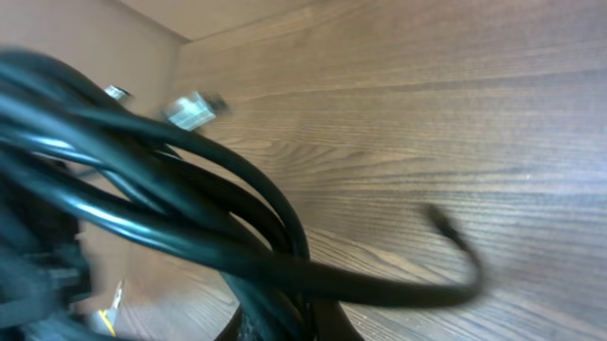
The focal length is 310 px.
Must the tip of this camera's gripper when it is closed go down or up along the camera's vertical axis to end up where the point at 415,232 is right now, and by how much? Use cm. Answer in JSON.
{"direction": "down", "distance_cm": 3.8}

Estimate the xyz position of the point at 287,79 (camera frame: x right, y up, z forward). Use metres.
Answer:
(-0.023, 0.160, 0.547)

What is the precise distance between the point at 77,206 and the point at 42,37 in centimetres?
85.4

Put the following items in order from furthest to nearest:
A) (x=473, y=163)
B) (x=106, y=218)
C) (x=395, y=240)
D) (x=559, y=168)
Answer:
1. (x=395, y=240)
2. (x=473, y=163)
3. (x=559, y=168)
4. (x=106, y=218)

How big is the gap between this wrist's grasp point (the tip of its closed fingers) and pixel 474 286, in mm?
285

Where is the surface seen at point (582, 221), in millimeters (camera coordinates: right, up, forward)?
(243, -45, 263)

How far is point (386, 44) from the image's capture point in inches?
16.77

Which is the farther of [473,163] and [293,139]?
[293,139]

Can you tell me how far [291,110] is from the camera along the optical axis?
0.527 metres

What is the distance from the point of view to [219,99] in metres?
0.650

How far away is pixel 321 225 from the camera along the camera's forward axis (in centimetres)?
44.1

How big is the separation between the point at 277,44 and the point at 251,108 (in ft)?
0.433

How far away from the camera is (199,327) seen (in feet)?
1.917

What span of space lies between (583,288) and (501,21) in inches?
10.82

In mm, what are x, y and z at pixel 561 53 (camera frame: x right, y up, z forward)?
(252, 112, 294)

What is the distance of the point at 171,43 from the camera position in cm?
86.9

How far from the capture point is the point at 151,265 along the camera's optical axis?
75.3cm

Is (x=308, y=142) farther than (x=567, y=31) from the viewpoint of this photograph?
Yes

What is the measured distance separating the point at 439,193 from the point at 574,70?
16.7cm

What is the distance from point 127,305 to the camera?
2.617 ft

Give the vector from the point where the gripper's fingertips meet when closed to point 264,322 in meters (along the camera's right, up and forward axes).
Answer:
(-0.007, 0.004, -0.034)

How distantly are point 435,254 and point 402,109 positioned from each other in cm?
18.0

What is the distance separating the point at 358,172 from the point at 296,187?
112 mm

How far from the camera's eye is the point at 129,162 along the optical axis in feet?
0.215

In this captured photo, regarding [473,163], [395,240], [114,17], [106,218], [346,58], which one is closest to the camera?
[106,218]

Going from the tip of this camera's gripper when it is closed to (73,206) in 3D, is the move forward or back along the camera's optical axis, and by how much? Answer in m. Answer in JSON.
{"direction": "back", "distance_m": 0.028}

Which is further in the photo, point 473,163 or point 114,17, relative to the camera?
point 114,17
